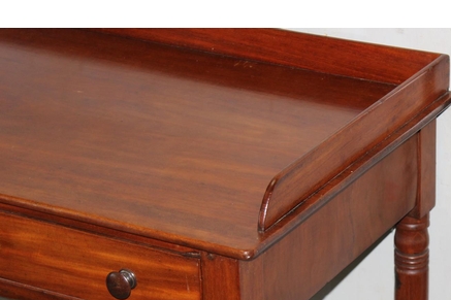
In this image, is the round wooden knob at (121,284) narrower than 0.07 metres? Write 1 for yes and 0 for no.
1
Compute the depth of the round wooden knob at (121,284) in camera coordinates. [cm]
About 190.1 centimetres
